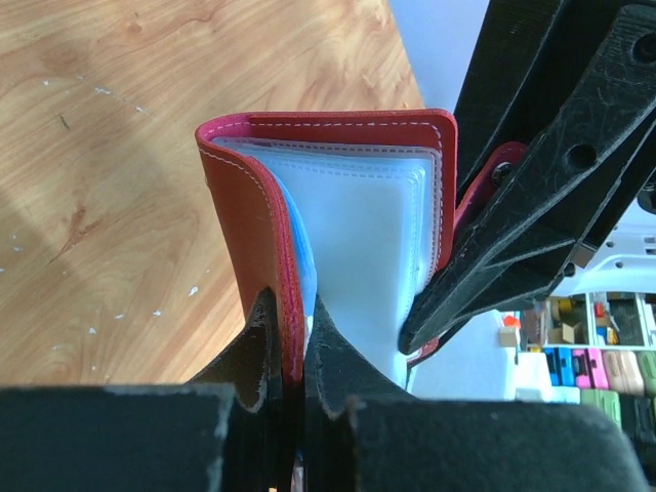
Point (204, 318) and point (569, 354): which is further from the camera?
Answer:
point (569, 354)
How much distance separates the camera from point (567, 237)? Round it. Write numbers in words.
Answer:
sixteen centimetres
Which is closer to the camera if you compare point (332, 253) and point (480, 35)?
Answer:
point (332, 253)
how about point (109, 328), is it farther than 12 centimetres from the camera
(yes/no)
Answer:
yes
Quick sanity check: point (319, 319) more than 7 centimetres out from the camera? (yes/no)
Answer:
yes
